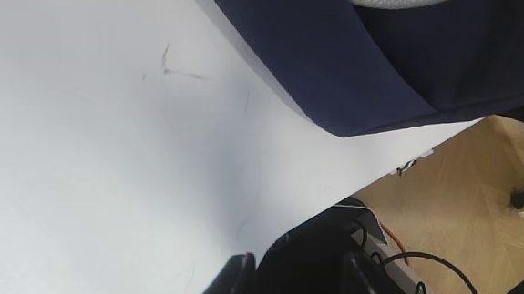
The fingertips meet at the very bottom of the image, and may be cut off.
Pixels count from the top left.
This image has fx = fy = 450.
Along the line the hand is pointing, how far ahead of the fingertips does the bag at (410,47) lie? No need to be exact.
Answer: About 14 centimetres along the axis.
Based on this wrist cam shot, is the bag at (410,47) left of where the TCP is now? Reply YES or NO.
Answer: NO.
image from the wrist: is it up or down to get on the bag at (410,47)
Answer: Nudge it up.
